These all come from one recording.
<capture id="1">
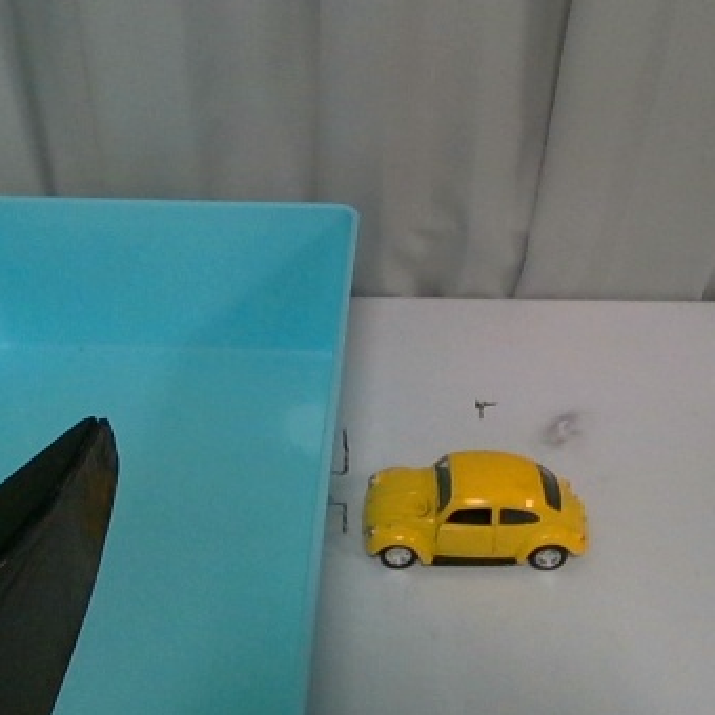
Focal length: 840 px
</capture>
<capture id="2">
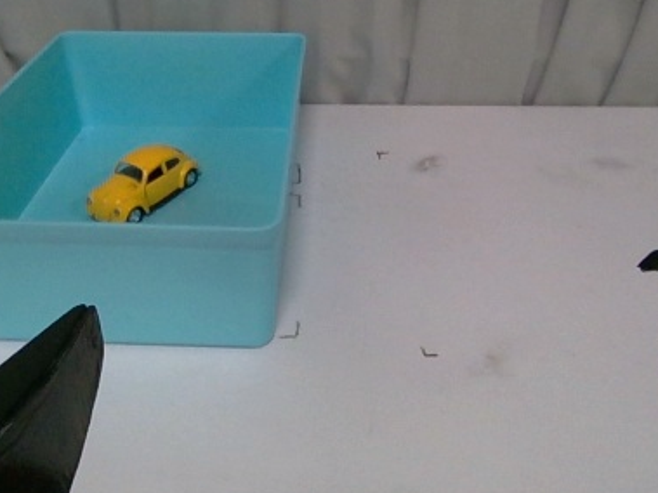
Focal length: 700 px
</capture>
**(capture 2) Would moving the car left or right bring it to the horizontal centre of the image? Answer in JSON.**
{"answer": "right"}

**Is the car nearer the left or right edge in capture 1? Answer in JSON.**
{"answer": "right"}

